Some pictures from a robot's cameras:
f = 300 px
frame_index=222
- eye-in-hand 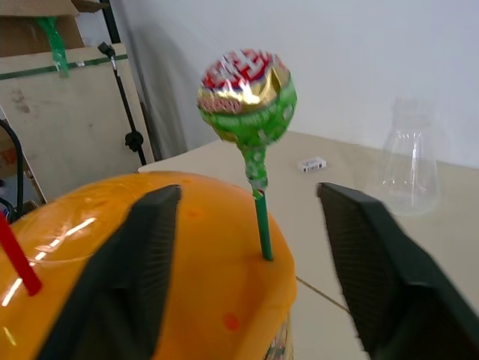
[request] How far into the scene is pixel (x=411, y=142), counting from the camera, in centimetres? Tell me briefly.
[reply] Roughly 40.1cm.
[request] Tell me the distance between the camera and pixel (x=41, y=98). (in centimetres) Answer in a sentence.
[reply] That's 84.9cm.
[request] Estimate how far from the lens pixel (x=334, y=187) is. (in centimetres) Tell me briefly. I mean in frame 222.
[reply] About 9.5cm.
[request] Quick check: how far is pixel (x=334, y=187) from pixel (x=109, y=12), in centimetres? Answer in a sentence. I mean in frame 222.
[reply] I get 128.7cm.
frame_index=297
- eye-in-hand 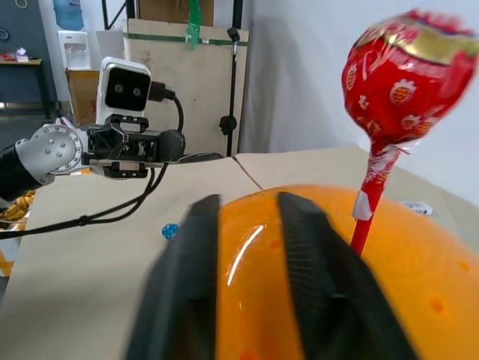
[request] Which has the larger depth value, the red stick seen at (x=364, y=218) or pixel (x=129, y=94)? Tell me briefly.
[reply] pixel (x=129, y=94)
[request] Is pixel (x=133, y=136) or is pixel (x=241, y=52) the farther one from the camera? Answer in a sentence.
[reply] The farther one is pixel (x=241, y=52).
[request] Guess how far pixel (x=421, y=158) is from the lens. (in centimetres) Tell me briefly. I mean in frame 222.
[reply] Somewhere near 39.2cm.
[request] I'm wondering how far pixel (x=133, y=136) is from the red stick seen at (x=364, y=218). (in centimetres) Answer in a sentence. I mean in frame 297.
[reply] That's roughly 21.3cm.
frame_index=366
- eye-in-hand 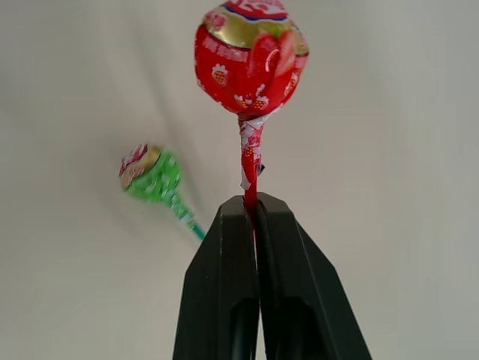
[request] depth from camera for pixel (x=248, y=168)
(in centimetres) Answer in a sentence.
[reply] It's about 8.3cm away.
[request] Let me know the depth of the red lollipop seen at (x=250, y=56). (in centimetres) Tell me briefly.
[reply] 6.7cm, roughly.
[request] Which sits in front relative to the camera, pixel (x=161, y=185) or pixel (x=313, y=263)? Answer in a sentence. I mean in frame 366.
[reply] That would be pixel (x=313, y=263).
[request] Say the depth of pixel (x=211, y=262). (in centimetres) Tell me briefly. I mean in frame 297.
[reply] About 6.6cm.
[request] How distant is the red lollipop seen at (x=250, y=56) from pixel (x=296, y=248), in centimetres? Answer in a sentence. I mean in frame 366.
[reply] My estimate is 4.5cm.
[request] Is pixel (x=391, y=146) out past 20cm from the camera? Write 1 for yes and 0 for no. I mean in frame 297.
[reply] 0
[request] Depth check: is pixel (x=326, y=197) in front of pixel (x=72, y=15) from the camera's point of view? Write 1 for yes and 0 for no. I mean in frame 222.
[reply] 1
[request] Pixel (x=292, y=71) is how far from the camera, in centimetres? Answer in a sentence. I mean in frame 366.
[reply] That's 7.1cm.
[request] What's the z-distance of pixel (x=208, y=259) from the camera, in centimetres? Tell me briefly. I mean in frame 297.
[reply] Somewhere near 6.6cm.
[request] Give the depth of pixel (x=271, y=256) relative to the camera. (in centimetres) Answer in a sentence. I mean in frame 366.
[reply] I'd estimate 6.6cm.
